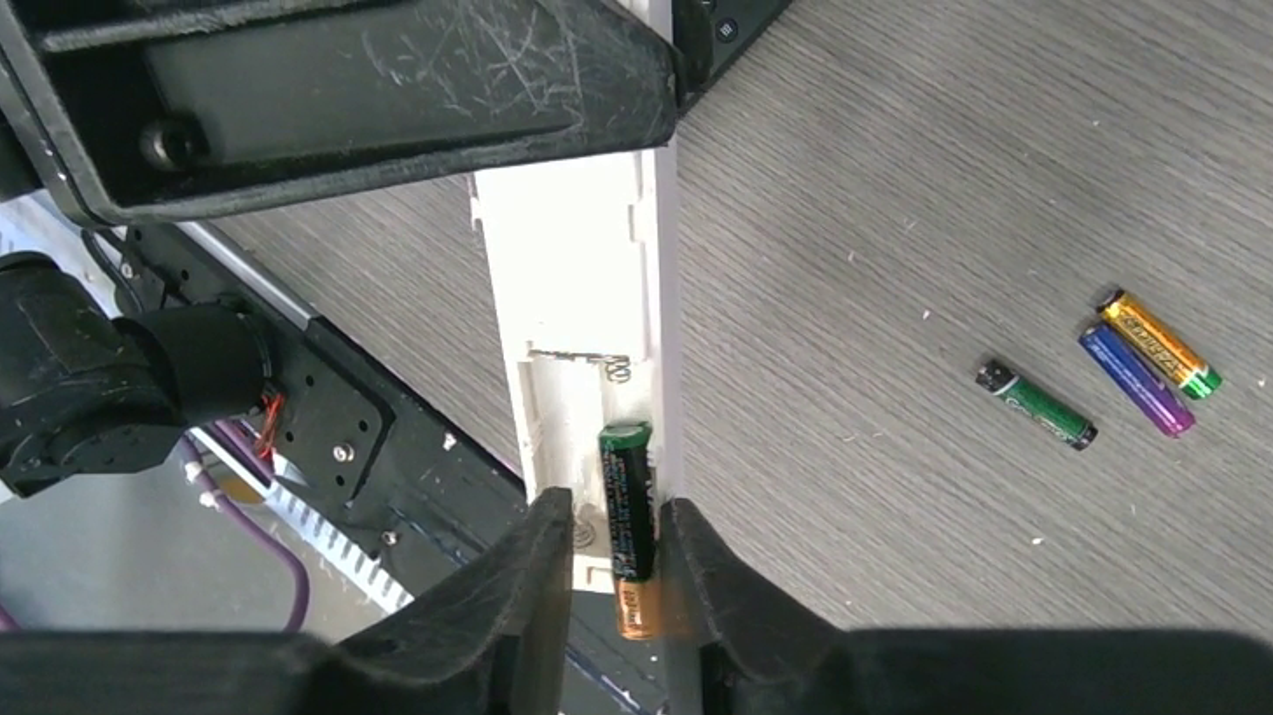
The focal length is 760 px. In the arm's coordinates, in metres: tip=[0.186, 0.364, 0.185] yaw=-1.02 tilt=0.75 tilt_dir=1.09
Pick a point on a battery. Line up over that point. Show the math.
Battery: pixel (1102, 341)
Spot straight below the gripper: (614, 507)
Error right in the picture ≈ 0.099 m
Error up in the picture ≈ 0.018 m
Picture right, in the arm's axes = (cos(yaw), sin(yaw)) = (cos(-1.02), sin(-1.02)) = (0.523, -0.852)
Picture up, in the arm's axes = (-sin(yaw), cos(yaw)) = (0.852, 0.523)
Move = error right · picture right + error up · picture up = 0.099 · (0.523, -0.852) + 0.018 · (0.852, 0.523) = (0.067, -0.075) m
Goal = tip + move = (0.186, 0.364) + (0.067, -0.075) = (0.253, 0.289) m
Length of the move = √(0.067² + (-0.075)²) = 0.101 m
Lined up already (within 0.02 m)? 0.101 ≥ 0.02, so no
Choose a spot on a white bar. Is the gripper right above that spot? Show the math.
White bar: pixel (577, 217)
Spot straight below the gripper: (614, 507)
Error right in the picture ≈ 0.003 m
Error up in the picture ≈ 0.055 m
Picture right, in the arm's axes = (cos(yaw), sin(yaw)) = (cos(-1.02), sin(-1.02)) = (0.523, -0.852)
Picture up, in the arm's axes = (-sin(yaw), cos(yaw)) = (0.852, 0.523)
Move = error right · picture right + error up · picture up = 0.003 · (0.523, -0.852) + 0.055 · (0.852, 0.523) = (0.048, 0.026) m
Goal = tip + move = (0.186, 0.364) + (0.048, 0.026) = (0.234, 0.390) m
Length of the move = √(0.048² + 0.026²) = 0.055 m
Lined up (within 0.02 m)? 0.055 ≥ 0.02, so no
